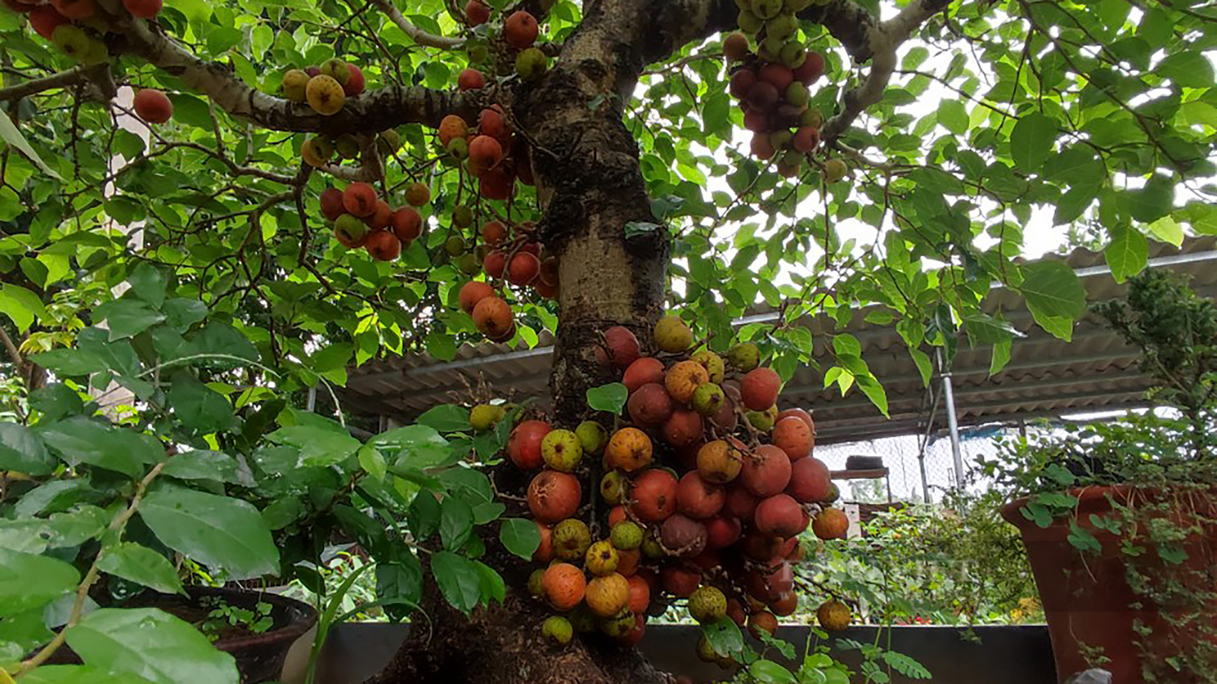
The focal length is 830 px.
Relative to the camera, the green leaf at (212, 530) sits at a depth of 41 cm.
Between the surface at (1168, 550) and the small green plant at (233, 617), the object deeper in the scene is the surface at (1168, 550).
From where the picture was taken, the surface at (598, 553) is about 63 cm away.
